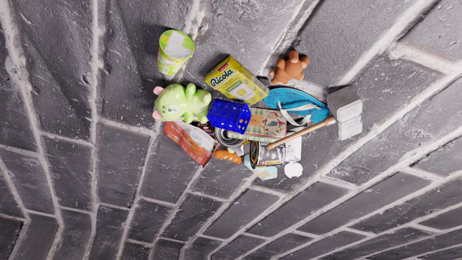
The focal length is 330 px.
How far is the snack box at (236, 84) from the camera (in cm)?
104.5
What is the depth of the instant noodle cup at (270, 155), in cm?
122.0
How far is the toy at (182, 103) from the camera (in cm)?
111.5
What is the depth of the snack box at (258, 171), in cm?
146.8
